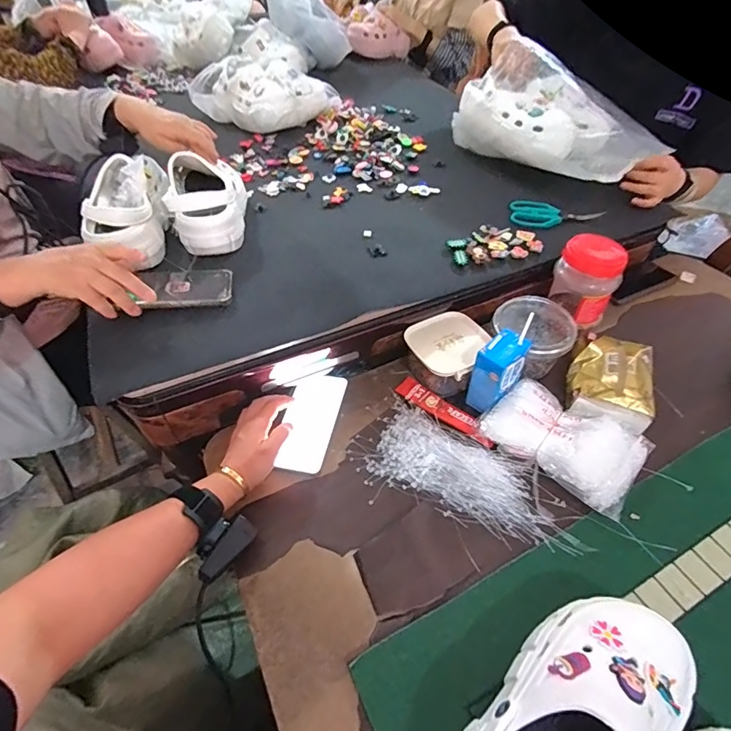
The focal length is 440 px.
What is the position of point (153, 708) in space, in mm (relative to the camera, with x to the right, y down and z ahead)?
(-274, 444, 563)

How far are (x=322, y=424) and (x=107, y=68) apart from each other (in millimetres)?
1392

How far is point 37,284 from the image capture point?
51.8 centimetres

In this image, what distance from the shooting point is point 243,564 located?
19.11 inches

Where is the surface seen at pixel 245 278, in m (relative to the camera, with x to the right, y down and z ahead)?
(-0.174, -0.126, 0.632)

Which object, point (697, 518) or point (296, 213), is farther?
point (296, 213)

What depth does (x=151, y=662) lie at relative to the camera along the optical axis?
57.3 centimetres

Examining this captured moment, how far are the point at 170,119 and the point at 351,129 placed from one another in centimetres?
43.4

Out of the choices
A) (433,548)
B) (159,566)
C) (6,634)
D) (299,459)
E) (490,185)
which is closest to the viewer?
(6,634)

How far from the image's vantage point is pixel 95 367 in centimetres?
52.9

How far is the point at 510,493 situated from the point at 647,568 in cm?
15.7

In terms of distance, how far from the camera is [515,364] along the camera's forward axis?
0.57 m

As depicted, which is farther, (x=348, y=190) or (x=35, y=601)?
(x=348, y=190)

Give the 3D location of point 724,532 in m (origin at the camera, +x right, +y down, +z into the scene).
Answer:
(0.411, 0.191, 0.498)

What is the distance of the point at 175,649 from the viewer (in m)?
0.58

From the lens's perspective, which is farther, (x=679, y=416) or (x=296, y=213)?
(x=296, y=213)

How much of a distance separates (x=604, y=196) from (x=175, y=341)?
75.4 centimetres

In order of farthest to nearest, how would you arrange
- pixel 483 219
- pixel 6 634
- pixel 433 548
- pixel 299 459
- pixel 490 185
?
pixel 490 185
pixel 483 219
pixel 299 459
pixel 433 548
pixel 6 634

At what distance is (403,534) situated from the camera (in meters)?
0.49

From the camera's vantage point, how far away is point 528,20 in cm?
97.6

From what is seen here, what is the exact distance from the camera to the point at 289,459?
0.55 m

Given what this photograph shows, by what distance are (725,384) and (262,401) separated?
67.0 cm

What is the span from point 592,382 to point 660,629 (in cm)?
31.2
